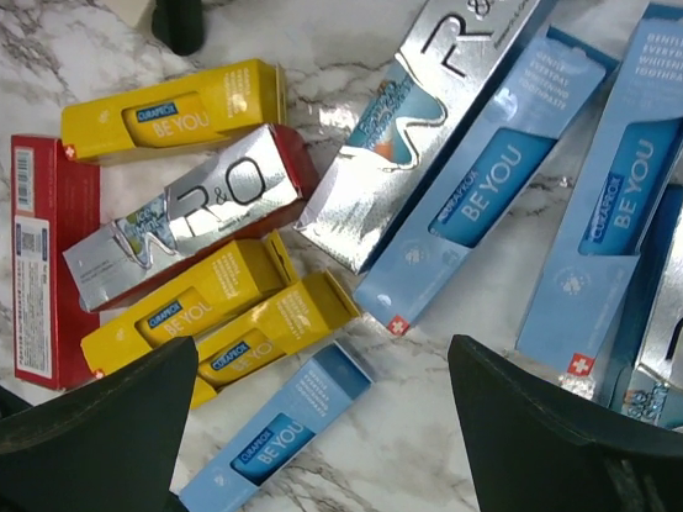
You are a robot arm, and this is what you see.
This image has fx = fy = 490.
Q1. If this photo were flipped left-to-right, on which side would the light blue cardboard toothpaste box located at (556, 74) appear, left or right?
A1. left

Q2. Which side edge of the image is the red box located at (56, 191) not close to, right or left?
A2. right

